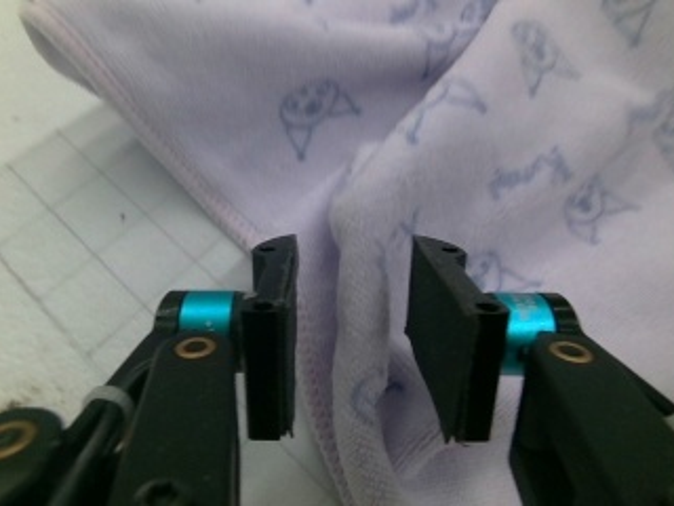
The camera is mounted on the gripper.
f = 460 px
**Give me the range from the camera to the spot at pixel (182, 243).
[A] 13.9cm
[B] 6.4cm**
[A]

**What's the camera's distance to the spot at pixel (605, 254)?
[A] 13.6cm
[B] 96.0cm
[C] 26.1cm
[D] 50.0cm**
[A]

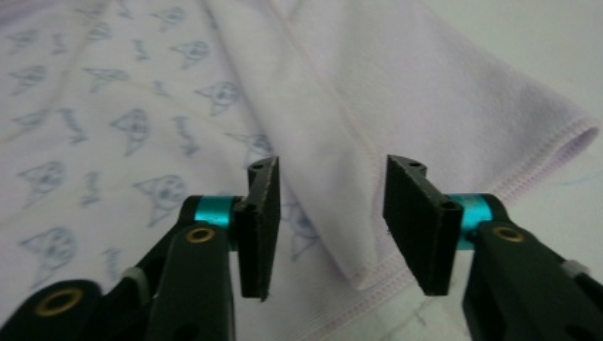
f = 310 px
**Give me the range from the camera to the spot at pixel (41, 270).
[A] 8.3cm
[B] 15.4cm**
[B]

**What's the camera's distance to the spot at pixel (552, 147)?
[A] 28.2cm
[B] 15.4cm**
[B]

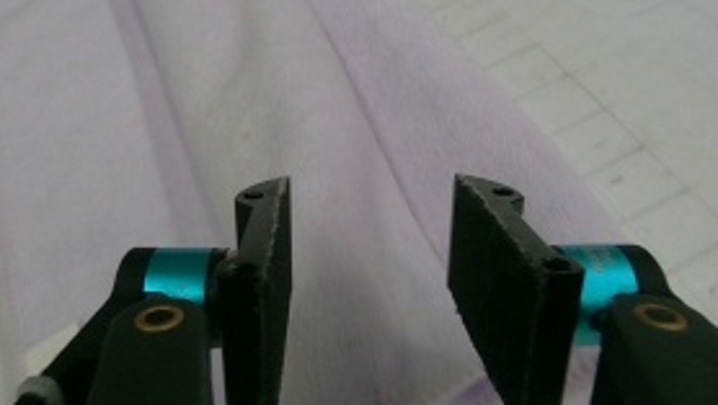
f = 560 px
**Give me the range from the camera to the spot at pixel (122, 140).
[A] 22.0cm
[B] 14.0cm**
[A]

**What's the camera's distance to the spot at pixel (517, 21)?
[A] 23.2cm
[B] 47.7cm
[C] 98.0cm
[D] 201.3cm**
[A]

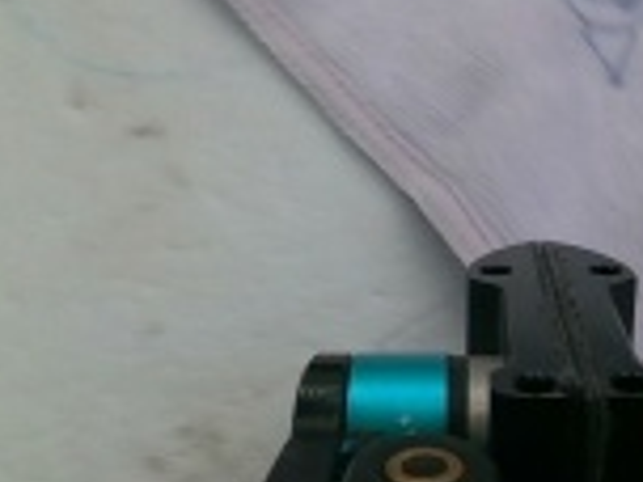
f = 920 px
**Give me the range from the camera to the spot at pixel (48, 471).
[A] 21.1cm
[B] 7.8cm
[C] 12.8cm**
[C]

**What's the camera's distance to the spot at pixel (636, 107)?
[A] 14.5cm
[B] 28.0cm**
[A]

